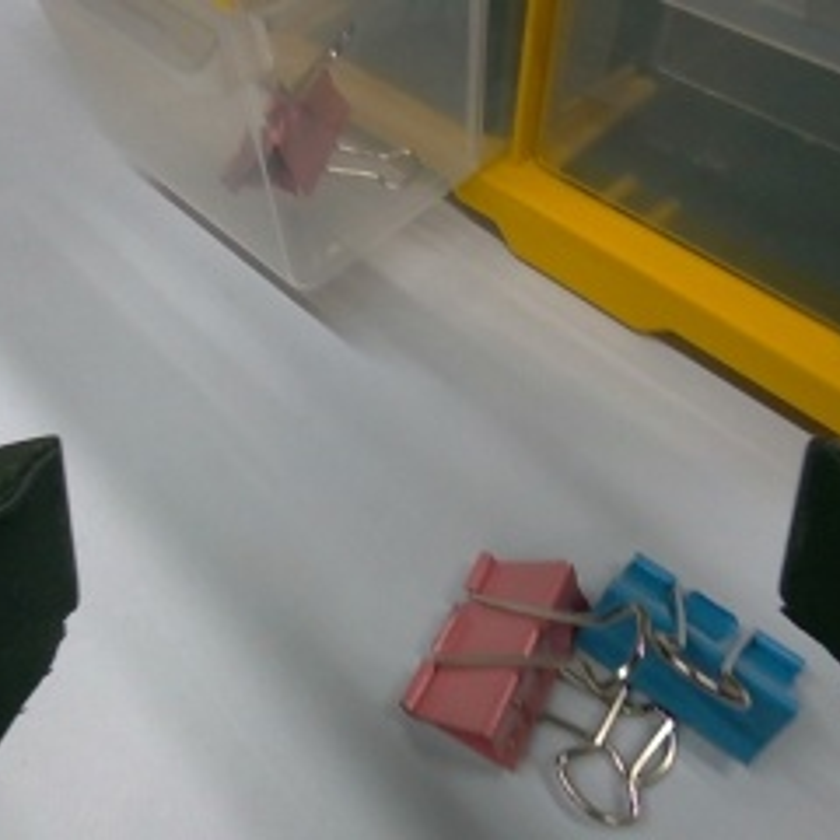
Query: is the blue clip at (715,673) thinner than 10 mm across
Result: no
Query: Please estimate how far the pink clip at (474,701) lies from the binder clip at (306,127).
Result: roughly 128 mm
